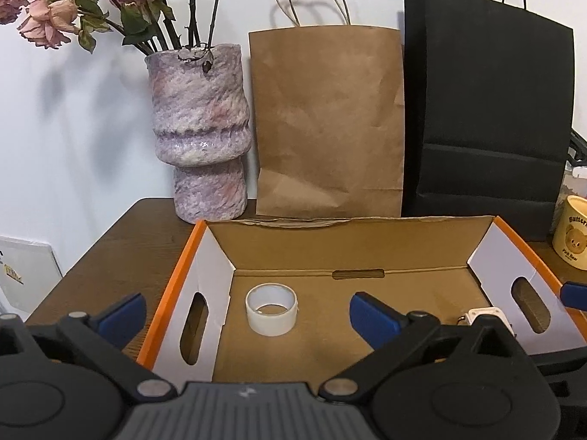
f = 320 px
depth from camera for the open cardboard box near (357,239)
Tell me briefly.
The open cardboard box near (357,239) sits 12.0 in from the camera.
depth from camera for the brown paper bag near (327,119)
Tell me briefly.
The brown paper bag near (327,119) sits 15.0 in from the camera.
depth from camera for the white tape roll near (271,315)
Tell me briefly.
The white tape roll near (271,315) sits 9.9 in from the camera.
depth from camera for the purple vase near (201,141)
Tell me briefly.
The purple vase near (201,141) sits 14.6 in from the camera.
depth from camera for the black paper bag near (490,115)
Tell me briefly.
The black paper bag near (490,115) sits 11.4 in from the camera.
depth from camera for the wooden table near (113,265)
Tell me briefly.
The wooden table near (113,265) sits 14.5 in from the camera.
